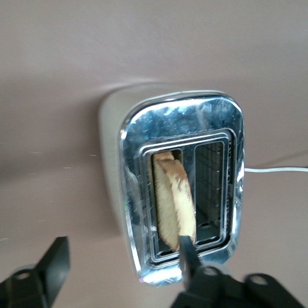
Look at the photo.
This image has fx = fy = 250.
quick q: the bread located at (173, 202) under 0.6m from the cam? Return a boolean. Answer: True
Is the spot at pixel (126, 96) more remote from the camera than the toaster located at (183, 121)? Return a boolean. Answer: True
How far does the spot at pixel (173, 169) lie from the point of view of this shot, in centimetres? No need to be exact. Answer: 26cm
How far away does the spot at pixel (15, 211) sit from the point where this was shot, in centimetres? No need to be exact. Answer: 42cm
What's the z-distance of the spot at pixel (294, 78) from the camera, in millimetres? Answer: 518mm
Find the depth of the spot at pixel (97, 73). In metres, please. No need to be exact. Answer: 0.39m
